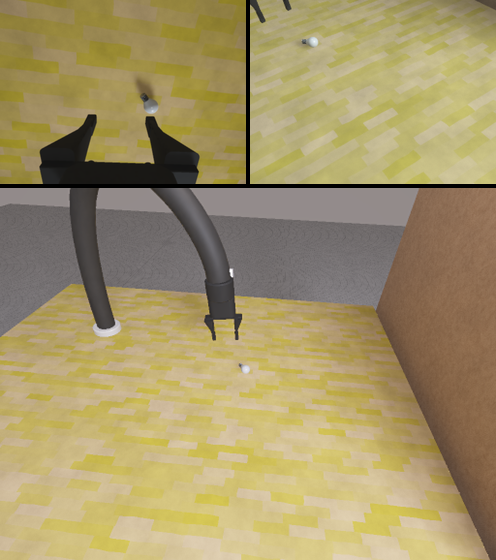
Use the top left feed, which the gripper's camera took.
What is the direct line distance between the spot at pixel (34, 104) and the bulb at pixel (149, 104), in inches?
Roughly 8 inches in a straight line.
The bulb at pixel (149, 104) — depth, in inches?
Around 10 inches.
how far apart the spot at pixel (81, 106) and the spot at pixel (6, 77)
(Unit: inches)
Close to 5 inches.
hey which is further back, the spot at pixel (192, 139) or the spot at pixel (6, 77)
The spot at pixel (192, 139), I'd say.
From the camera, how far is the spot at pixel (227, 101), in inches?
Around 11 inches.
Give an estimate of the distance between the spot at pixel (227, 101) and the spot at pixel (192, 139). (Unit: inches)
I get 4 inches.
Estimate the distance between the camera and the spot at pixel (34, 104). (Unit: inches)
10 inches from the camera.
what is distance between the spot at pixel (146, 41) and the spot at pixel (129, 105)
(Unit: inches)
Best guess: 5 inches.
